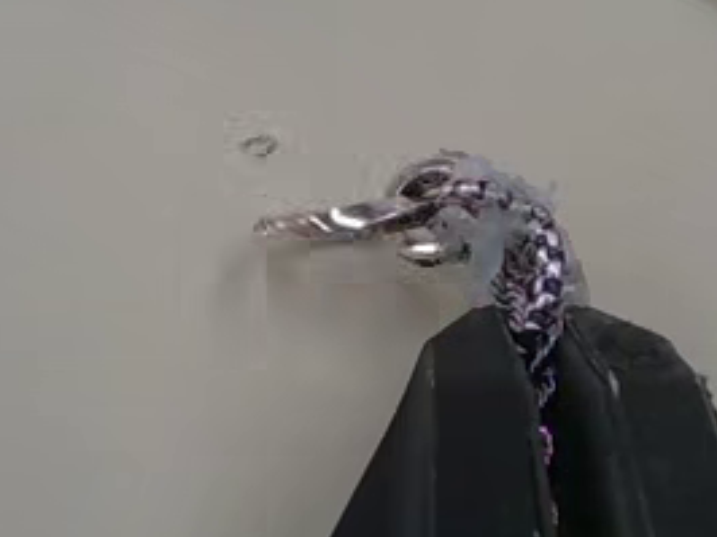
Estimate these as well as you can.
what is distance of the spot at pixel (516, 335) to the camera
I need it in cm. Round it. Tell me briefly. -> About 9 cm.
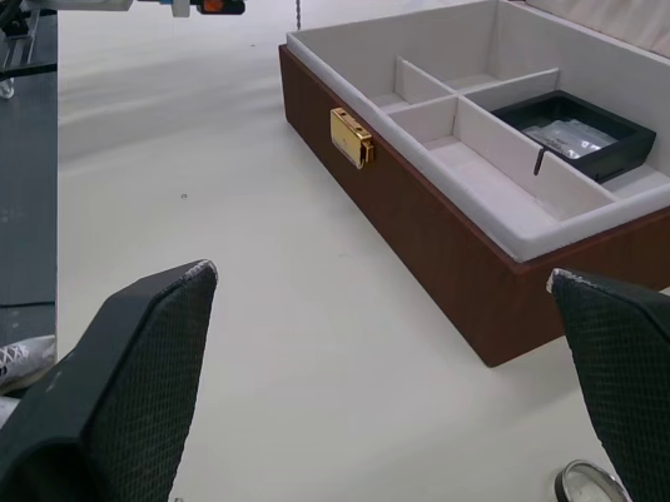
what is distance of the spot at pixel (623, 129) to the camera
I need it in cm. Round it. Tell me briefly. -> About 27 cm.
